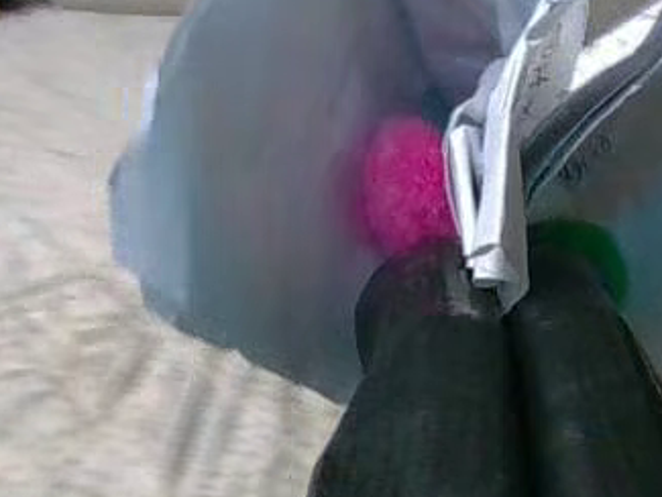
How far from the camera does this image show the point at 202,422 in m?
0.62

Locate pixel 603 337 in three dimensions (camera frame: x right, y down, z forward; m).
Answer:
(0.023, 0.008, 0.068)

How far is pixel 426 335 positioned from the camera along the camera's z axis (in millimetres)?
71

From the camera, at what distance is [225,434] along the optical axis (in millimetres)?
610

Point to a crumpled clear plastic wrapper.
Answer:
(379,129)

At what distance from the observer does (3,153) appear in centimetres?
98.9

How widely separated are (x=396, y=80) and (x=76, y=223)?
78.7cm

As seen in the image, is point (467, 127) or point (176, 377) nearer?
point (467, 127)

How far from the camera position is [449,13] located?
0.12 metres

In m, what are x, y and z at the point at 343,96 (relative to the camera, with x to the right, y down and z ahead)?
(0.002, -0.021, 0.117)

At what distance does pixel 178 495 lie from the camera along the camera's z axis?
56.4 centimetres

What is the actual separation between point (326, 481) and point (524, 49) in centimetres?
5.4

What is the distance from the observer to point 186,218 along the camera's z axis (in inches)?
4.13

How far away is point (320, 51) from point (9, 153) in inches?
37.26

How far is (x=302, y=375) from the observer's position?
4.51 inches

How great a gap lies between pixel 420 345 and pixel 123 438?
22.60 inches

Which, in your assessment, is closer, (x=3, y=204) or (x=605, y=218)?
(x=605, y=218)

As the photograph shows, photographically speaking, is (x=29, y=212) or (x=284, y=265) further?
(x=29, y=212)
